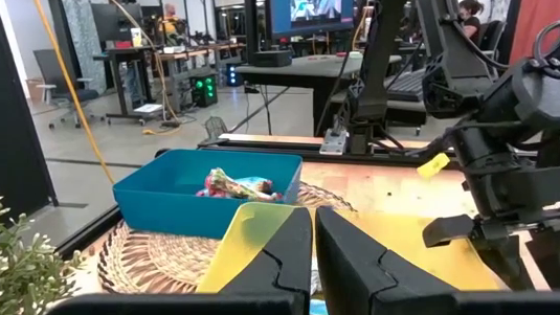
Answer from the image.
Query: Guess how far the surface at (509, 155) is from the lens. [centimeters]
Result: 34.8
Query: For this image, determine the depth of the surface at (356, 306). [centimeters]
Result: 6.8
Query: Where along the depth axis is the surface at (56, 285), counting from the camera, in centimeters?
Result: 20.8
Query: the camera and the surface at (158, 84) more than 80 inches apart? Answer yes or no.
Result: yes
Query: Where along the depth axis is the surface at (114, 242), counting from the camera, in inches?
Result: 18.7
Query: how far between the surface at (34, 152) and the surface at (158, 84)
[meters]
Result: 2.730
